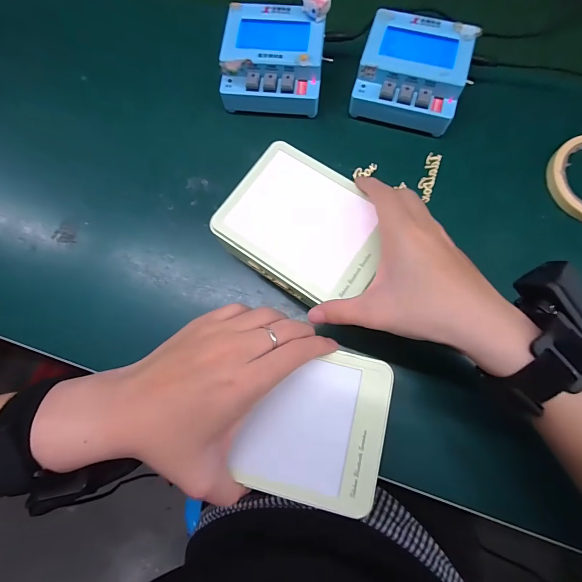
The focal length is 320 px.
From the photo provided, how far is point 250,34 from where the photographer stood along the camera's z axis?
32.7 centimetres

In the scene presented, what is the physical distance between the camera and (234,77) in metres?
0.33

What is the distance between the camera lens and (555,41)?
1.409 ft

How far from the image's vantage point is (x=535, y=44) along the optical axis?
1.451 ft

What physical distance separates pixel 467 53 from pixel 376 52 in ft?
0.28

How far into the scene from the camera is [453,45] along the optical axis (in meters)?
0.31

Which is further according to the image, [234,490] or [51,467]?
[234,490]

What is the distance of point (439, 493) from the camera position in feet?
0.88

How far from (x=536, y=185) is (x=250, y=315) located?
1.028ft

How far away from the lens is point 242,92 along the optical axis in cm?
32.6

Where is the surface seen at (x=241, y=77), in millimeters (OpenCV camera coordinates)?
(-51, -219, 325)

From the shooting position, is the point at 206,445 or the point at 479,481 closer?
the point at 206,445

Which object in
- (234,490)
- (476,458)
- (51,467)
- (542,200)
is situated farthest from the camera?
(542,200)

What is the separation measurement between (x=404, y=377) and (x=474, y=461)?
8.0 centimetres

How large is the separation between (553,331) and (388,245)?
0.10m

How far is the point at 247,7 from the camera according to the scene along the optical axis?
0.33m

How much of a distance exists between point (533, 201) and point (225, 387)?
1.107ft

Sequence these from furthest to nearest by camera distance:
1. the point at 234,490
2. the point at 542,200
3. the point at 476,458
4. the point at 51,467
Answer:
1. the point at 542,200
2. the point at 476,458
3. the point at 234,490
4. the point at 51,467

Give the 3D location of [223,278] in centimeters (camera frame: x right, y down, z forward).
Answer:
(-6.5, -1.3, 31.3)

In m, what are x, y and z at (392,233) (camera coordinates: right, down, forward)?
(0.070, -0.040, 0.221)

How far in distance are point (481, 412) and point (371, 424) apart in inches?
3.77

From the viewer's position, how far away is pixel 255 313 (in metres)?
0.24

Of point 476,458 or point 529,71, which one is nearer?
point 476,458
